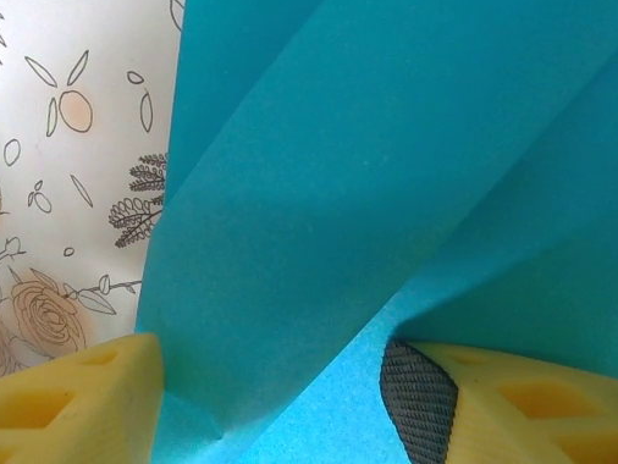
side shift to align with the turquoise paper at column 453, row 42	Right by 22mm.
